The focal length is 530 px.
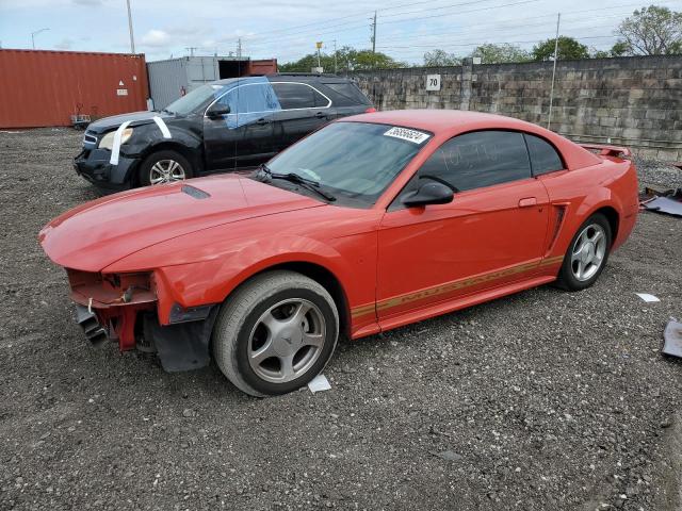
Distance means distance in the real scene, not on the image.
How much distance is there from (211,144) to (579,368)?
5.55 metres

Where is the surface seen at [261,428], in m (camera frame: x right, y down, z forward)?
(-0.41, 0.89, 2.74)

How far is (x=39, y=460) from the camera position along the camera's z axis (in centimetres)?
247

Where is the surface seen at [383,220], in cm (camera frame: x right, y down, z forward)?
(25, -20, 316)

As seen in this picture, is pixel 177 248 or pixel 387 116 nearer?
pixel 177 248

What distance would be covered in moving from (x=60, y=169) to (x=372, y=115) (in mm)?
7779

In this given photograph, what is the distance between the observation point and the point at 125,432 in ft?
8.77

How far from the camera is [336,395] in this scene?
10.0ft

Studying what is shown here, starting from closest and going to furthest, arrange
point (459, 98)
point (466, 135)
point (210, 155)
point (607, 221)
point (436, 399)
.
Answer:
point (436, 399), point (466, 135), point (607, 221), point (210, 155), point (459, 98)

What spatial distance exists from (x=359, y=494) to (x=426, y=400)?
0.82m

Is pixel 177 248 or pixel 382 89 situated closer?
pixel 177 248

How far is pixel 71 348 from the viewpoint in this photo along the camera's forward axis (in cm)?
342

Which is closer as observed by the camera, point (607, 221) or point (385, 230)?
point (385, 230)

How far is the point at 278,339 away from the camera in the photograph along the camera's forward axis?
291cm

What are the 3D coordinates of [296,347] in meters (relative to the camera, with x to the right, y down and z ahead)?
(-0.25, 0.52, 2.99)

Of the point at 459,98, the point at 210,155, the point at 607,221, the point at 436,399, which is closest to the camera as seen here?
the point at 436,399

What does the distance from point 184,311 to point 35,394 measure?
3.58ft

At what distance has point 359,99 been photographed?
27.5 ft

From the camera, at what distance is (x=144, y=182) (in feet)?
22.7

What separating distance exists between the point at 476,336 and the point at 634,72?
1212 centimetres

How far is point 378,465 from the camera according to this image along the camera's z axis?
98.9 inches

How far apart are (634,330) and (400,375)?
193 cm

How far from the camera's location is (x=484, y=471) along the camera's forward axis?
250 centimetres
